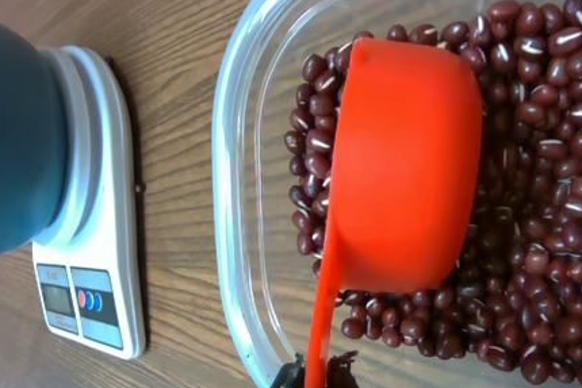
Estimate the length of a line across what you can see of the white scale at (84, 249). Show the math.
Physical size ≈ 21.4 cm
Edge pixels: (72, 46), (92, 348)
Apparent size = sqrt((92 - 72)^2 + (348 - 46)^2) = 303 px
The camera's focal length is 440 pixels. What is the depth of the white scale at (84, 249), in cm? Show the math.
Depth = focal length * physical size / apparent size = 440 * 21.4 / 303 = 31.1 cm
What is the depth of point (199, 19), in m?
0.25
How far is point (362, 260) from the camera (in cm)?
9.5
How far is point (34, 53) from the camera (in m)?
0.27
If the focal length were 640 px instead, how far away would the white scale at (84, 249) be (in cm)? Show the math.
Depth = focal length * physical size / apparent size = 640 * 21.4 / 303 = 45.2 cm
